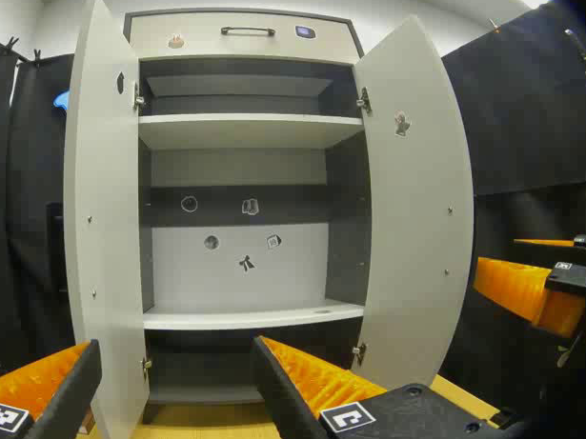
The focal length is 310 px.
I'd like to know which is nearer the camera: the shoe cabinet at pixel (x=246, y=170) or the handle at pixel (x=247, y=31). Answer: The handle
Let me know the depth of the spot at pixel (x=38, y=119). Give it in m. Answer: About 0.693 meters
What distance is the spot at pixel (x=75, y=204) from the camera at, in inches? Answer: About 8.8 inches
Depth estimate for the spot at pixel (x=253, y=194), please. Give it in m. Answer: About 0.734 meters
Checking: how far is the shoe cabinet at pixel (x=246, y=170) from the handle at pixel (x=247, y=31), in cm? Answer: About 37.0 centimeters
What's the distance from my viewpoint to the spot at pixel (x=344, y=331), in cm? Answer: About 65.2 centimeters
